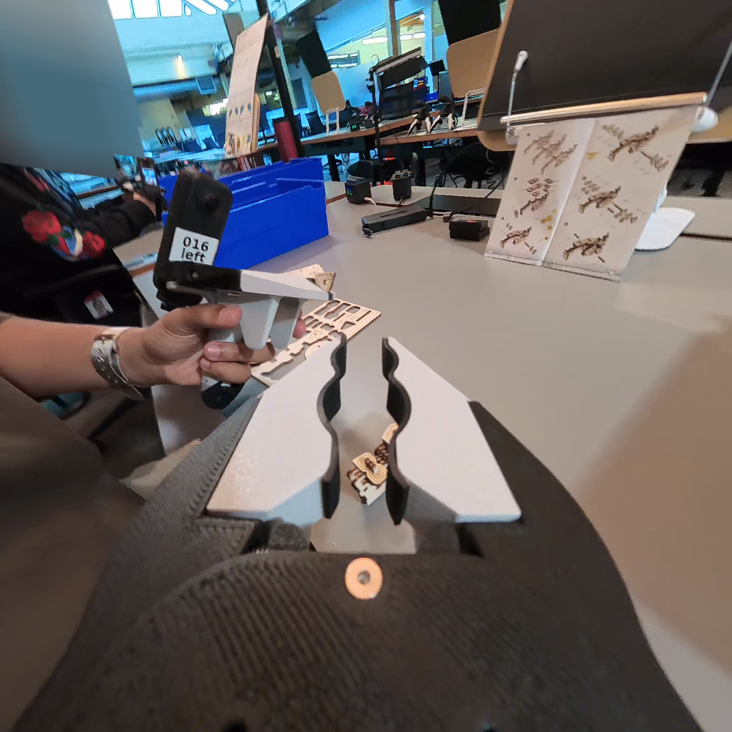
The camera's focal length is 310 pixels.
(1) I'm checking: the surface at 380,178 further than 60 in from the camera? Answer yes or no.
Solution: yes
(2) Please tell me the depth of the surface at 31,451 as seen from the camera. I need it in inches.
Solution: 8.1 in
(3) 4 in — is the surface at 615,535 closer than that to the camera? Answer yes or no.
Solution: no
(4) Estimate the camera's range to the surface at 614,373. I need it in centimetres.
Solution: 25.8 cm
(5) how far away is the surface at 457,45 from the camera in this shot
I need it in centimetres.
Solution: 154.9 cm
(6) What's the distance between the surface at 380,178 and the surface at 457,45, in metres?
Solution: 0.898 m
